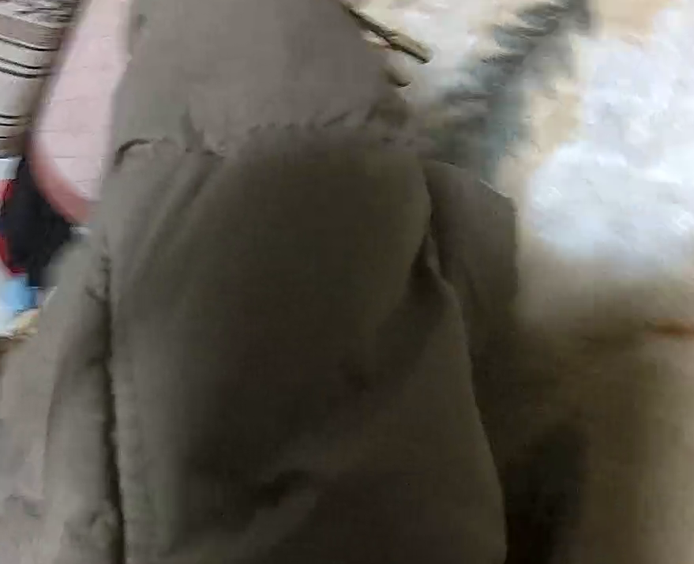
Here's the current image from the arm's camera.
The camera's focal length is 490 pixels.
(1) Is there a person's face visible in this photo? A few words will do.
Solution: No, no face is visible.
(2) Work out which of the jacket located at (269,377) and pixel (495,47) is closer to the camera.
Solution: the jacket located at (269,377)
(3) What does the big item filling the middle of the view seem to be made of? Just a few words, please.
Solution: Woven fabric with stitched seams
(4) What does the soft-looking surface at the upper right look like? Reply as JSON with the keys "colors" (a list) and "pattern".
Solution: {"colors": ["white", "beige", "grey-green"], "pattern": "blurry, with a dark feathery or leaf-like shape"}
